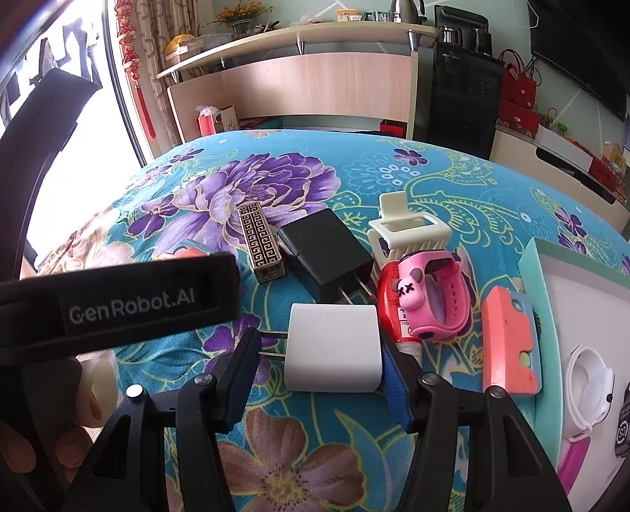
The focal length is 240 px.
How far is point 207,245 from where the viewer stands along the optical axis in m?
0.188

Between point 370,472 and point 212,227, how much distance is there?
215 millimetres

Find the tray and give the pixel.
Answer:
(539, 284)

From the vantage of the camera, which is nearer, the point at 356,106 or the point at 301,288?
the point at 301,288

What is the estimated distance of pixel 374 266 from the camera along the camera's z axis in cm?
15.9

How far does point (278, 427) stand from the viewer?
0.320 feet

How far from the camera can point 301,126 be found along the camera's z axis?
4.835ft

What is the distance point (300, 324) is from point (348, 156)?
235mm

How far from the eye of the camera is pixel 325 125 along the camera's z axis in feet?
4.612

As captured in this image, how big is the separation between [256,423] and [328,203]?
0.589 ft

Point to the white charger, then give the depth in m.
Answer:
(333, 348), 0.100 m

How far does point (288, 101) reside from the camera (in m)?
1.204

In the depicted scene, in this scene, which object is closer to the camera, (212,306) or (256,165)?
(212,306)

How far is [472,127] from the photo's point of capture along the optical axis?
0.799m

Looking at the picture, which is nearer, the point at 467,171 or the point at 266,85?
the point at 467,171

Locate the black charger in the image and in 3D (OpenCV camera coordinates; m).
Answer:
[327, 256], at (0.007, -0.008, 0.137)

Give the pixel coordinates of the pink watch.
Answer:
(431, 294)

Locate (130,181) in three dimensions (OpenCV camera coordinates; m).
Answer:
(-0.322, -0.157, 0.313)

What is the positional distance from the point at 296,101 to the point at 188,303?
1.530 meters

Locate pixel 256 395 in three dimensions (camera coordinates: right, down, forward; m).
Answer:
(-0.029, 0.063, 0.108)

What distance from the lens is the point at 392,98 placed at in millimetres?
995

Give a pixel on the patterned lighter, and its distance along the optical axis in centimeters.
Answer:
(262, 246), 16.2 centimeters
